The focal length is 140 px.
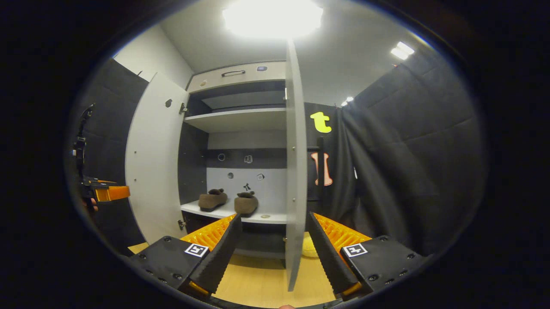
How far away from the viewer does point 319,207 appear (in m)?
1.05

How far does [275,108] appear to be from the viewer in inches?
19.42

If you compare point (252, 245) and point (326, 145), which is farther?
point (326, 145)

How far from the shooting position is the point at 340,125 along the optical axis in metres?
1.25

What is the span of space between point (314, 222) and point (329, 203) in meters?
1.10

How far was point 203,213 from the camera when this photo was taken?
447 millimetres

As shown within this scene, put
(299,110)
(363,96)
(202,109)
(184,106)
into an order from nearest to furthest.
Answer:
(299,110) < (184,106) < (202,109) < (363,96)

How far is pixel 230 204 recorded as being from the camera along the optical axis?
2.029 ft

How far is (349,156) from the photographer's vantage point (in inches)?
44.70

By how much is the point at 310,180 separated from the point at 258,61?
1013 mm

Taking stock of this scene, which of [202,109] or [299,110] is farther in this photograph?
[202,109]

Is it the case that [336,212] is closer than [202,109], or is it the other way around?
[202,109]

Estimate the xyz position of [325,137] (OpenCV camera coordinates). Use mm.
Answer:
(461, -217, 1222)

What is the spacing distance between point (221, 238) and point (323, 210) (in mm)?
1158

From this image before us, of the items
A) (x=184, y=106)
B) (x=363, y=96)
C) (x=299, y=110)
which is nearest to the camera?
(x=299, y=110)

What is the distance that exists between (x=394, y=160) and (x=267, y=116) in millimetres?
812

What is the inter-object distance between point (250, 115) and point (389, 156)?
0.88 metres

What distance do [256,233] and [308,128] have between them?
1062 millimetres

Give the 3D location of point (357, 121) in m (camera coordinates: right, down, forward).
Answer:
(0.734, -0.376, 1.049)

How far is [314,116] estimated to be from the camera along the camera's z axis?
1.28 m

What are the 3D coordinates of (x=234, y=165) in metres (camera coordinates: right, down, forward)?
(-0.229, 0.045, 0.738)

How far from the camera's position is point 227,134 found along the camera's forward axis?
0.76 metres

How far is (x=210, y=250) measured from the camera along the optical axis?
0.07m
